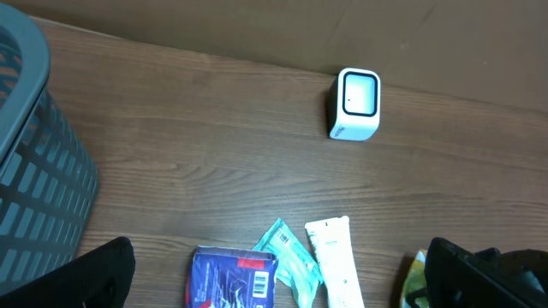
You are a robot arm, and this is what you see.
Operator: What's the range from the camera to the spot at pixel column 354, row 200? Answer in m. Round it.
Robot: roughly 0.53 m
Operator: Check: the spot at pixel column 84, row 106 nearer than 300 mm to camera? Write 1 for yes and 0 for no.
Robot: 0
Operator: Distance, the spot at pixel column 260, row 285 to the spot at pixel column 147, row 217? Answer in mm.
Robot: roughly 212 mm
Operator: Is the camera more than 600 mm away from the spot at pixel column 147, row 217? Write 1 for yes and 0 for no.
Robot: 0
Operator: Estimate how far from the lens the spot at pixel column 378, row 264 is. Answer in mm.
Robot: roughly 494 mm
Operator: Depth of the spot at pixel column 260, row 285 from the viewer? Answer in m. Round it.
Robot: roughly 0.38 m
